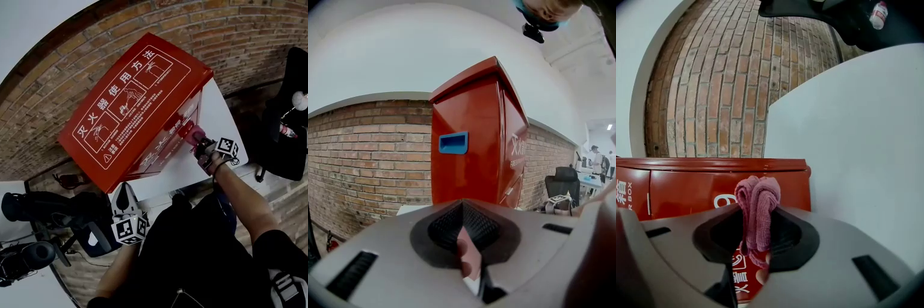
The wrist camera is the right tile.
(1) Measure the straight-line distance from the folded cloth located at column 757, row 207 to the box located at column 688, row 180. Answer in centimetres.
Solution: About 11.2 cm.
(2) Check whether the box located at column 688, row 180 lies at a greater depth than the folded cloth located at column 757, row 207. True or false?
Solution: True.
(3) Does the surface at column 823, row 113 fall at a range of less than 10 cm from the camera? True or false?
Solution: False.
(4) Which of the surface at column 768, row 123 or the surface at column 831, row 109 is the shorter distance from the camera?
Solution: The surface at column 831, row 109.
